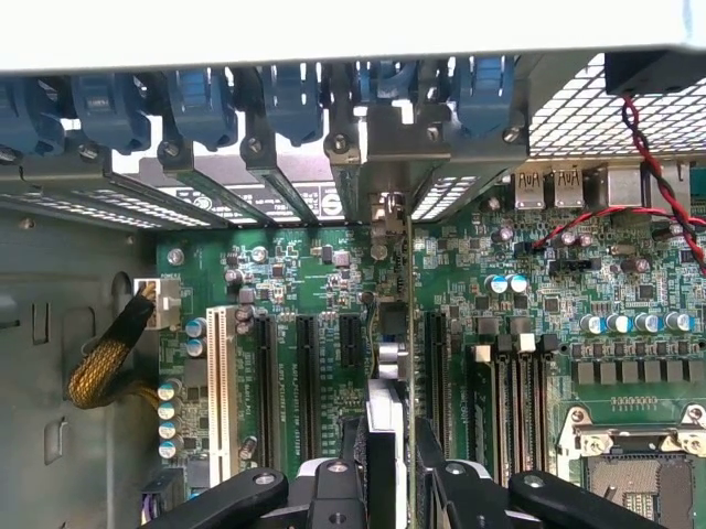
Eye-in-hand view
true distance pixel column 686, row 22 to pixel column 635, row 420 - 20.3 cm
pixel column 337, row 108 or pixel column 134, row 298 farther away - pixel column 134, row 298
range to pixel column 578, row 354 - 20.9 cm
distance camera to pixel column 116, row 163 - 10.9 cm
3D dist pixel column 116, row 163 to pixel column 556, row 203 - 17.6 cm
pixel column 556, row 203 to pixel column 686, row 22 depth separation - 13.5 cm
